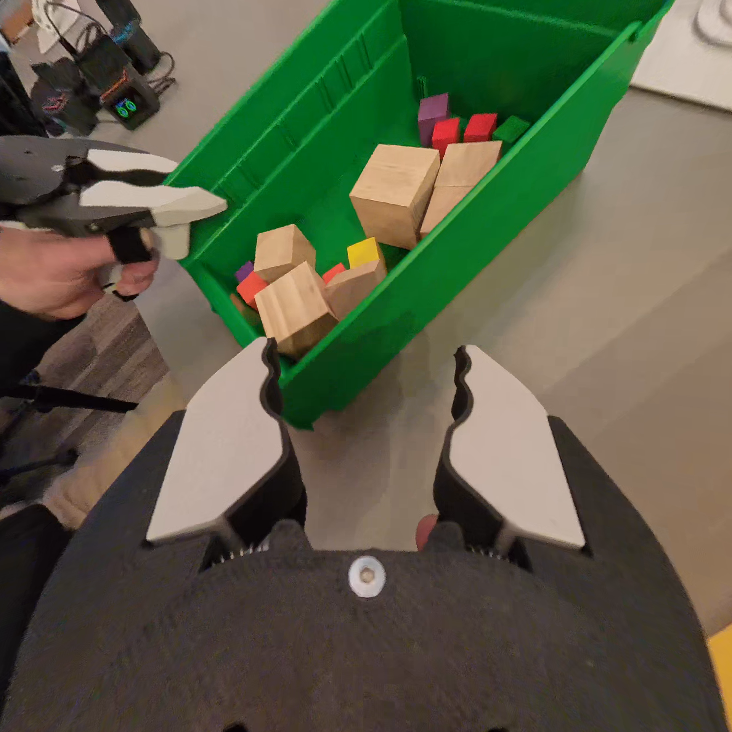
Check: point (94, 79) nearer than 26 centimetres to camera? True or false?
False.
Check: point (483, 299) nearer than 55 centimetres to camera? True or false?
True.
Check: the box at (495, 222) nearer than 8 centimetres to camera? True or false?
False.
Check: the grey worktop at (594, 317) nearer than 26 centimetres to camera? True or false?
True.
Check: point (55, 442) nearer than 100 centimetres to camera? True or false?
False.
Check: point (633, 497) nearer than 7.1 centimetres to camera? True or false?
False.
